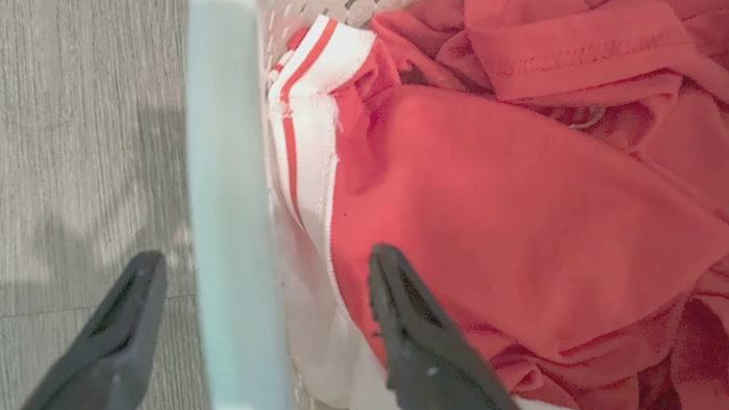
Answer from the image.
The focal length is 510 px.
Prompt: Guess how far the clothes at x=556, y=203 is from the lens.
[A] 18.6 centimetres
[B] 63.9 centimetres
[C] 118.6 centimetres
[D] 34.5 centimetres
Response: [A] 18.6 centimetres

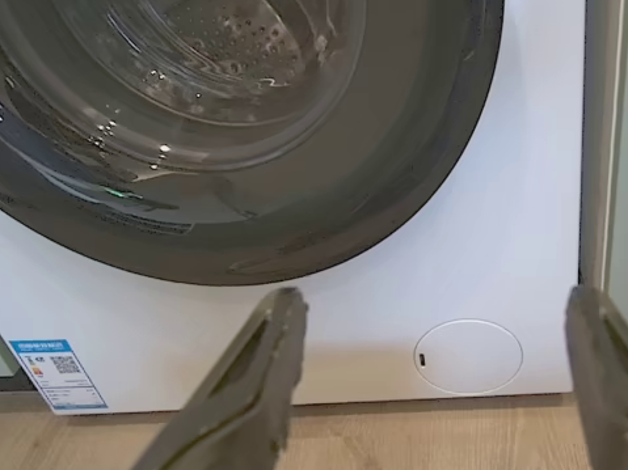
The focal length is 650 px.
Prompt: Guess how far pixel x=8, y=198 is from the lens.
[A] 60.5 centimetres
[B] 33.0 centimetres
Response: [A] 60.5 centimetres

